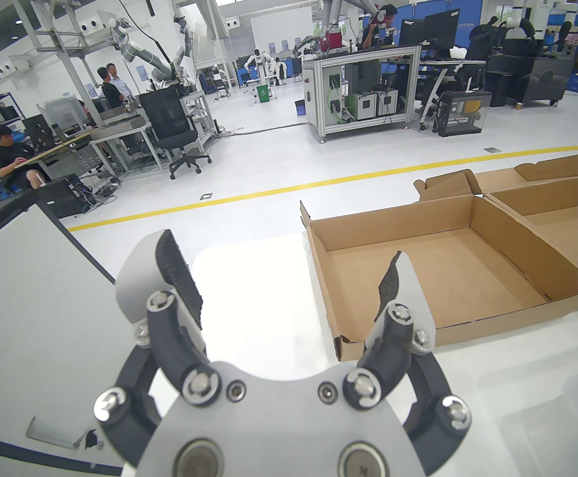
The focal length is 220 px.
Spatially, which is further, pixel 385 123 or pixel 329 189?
pixel 385 123

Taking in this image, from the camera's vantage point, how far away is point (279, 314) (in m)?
0.35

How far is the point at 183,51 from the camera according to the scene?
359.5 centimetres

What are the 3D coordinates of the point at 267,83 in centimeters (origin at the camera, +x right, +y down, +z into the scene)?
(-40.0, -454.0, 606.1)

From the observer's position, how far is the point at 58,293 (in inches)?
15.12

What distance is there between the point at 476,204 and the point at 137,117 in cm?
399.8

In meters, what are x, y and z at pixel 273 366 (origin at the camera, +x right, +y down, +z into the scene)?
(-0.011, 0.170, 0.289)

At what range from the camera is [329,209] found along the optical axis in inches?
70.91

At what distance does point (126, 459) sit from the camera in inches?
2.11

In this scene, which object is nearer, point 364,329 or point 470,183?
point 364,329

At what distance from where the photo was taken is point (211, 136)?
3803 mm

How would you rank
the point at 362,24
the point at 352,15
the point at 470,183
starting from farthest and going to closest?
the point at 352,15
the point at 362,24
the point at 470,183

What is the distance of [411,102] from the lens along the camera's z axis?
8.995 ft

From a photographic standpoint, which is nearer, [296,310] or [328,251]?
[296,310]

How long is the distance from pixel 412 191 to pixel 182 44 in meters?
4.71

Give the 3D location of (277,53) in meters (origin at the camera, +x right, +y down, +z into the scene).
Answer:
(-0.105, -4.892, 5.412)

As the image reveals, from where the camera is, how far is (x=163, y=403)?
258mm

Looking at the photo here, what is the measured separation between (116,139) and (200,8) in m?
3.93

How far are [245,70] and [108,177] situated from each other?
16.528 feet

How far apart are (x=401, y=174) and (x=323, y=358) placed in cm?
219.4

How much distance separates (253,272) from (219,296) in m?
0.08

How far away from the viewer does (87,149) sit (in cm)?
336.0

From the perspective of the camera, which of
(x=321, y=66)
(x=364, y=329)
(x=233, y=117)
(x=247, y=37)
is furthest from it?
(x=247, y=37)
